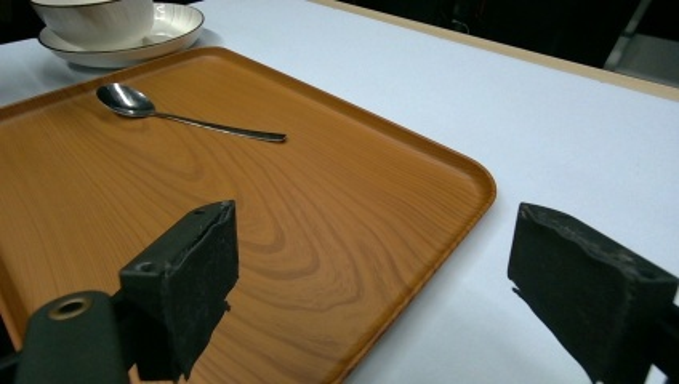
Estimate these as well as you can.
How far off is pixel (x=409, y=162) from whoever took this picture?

26.2cm

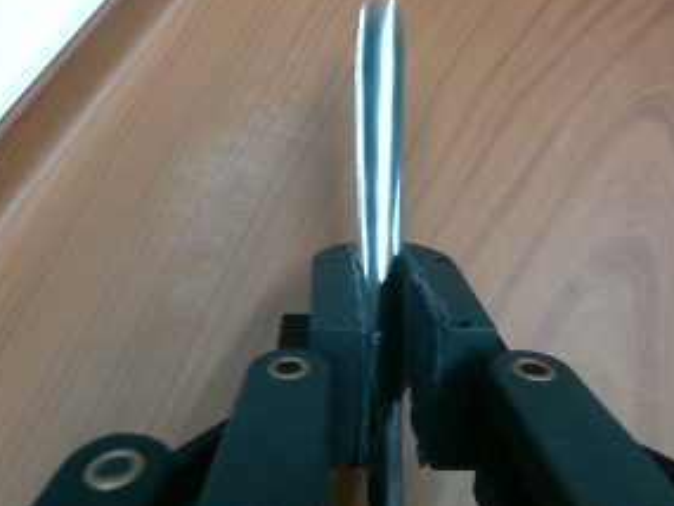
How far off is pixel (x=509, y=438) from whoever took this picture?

6.1cm

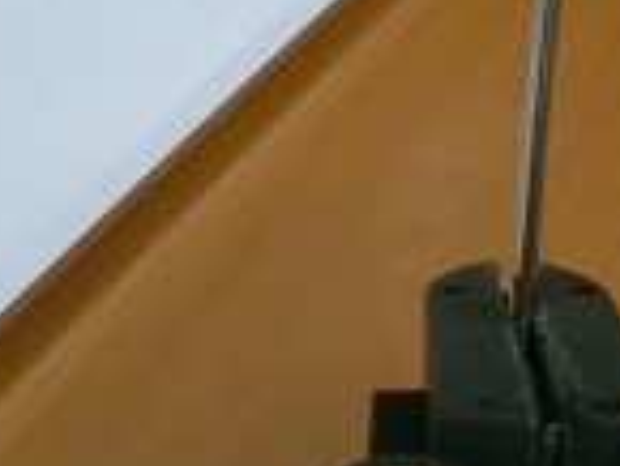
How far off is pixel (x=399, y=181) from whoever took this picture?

21.6cm

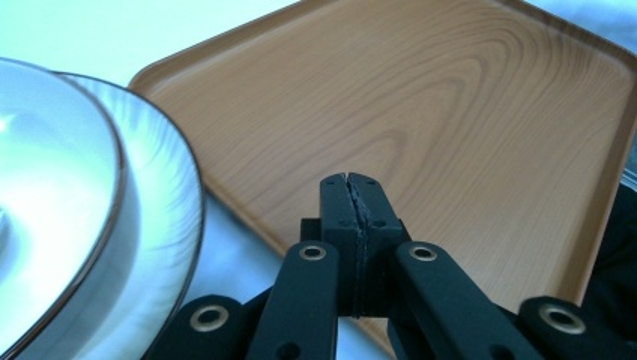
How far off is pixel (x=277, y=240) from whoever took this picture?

15.8cm

